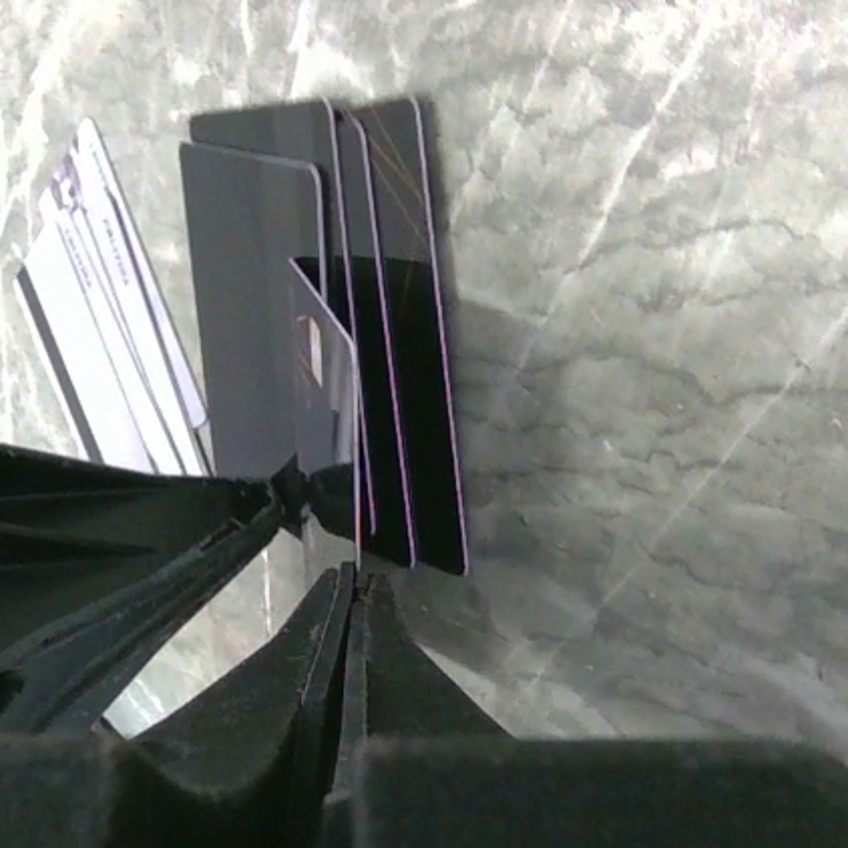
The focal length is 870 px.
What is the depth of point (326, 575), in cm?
14.2
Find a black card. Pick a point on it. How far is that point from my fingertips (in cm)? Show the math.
Where the fingertips would meet: at (353, 588), depth ~ 14.9 cm
Black card: at (392, 121), depth ~ 14.4 cm
Ahead = object depth - fingertip depth = 14.4 - 14.9 = -0.5 cm
Right of the fingertips ~ 0.7 cm
Down from the fingertips ~ -7.8 cm
Distance = sqrt(ahead**2 + right**2 + down**2) = sqrt((-0.5)**2 + 0.7**2 + (-7.8)**2) = 7.8 cm
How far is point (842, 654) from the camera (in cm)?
11.5
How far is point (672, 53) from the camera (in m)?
0.107
